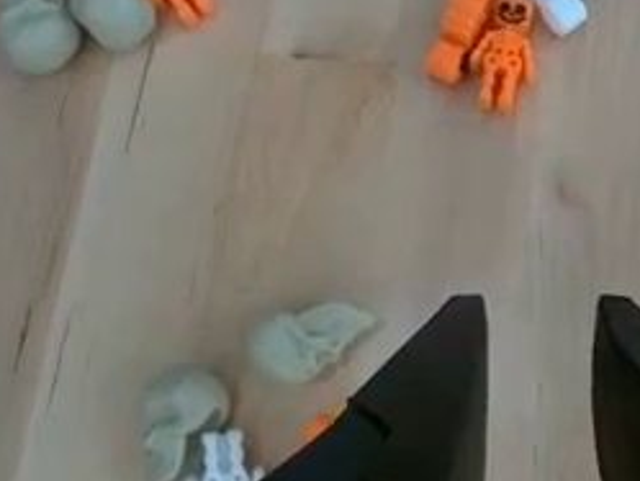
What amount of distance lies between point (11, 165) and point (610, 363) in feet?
0.737

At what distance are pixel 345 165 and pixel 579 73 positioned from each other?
7.5 cm

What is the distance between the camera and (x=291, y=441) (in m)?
0.236

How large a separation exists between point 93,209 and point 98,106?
0.032 m

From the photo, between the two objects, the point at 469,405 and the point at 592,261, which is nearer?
the point at 469,405

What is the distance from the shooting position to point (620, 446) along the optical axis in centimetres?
8.9

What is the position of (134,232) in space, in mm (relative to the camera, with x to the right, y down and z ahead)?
(-53, -3, 260)

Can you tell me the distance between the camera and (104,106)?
27.1cm

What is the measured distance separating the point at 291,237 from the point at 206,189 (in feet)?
0.099

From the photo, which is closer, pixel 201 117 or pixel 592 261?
pixel 592 261

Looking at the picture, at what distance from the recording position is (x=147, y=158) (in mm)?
264

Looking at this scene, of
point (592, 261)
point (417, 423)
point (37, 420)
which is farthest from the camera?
point (37, 420)

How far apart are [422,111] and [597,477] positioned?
115 mm

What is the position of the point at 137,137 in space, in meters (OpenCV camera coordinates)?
(-0.053, -0.031, 0.267)

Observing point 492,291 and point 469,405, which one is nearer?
point 469,405

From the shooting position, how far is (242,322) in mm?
247

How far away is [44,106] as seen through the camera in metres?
0.275

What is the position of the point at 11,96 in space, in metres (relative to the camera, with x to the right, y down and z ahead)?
(-0.093, -0.045, 0.279)

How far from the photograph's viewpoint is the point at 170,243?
25.7cm

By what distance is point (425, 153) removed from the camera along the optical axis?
0.246 meters

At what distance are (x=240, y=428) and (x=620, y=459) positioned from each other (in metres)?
0.162

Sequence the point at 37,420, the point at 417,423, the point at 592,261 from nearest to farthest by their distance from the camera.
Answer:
the point at 417,423
the point at 592,261
the point at 37,420

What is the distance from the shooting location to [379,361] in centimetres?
23.6
